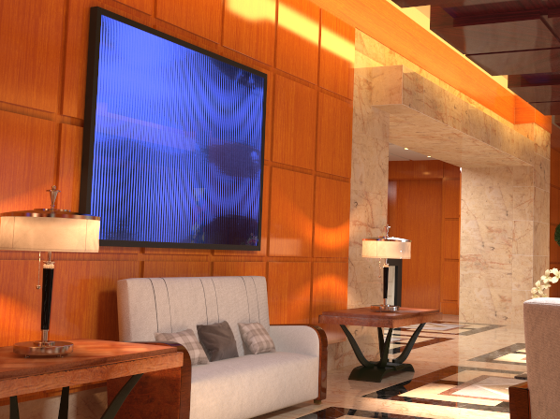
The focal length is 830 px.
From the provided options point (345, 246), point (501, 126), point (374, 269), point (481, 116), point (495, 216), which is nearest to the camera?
point (345, 246)

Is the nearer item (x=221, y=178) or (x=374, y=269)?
(x=221, y=178)

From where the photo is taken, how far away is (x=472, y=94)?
39.5 ft

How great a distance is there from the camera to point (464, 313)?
14.5m

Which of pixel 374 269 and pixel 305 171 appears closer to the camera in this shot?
pixel 305 171

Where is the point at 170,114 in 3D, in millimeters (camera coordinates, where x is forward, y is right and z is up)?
(5744, -743, 652)

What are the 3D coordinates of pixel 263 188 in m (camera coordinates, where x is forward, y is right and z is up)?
(6.90, -0.13, 0.18)

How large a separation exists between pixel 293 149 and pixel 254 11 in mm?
1270

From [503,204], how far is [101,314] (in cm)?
1032

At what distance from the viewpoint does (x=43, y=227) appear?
3.87m

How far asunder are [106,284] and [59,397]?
72cm

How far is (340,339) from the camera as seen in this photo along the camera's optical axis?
8.21 meters

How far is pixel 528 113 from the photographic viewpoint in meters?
14.1

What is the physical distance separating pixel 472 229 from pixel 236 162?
8.92m

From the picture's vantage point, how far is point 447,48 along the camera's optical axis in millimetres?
11052

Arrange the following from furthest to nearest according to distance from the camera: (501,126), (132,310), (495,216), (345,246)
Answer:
1. (495,216)
2. (501,126)
3. (345,246)
4. (132,310)

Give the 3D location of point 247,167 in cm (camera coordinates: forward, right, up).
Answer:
(659, -25, 33)

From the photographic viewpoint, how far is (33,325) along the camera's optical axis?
478 cm

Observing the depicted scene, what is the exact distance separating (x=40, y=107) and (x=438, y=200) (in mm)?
12663

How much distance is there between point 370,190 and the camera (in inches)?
350

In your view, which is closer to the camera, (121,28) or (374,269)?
(121,28)

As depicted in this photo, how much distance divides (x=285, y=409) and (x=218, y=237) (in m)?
1.34

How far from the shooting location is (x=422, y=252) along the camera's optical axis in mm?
16728
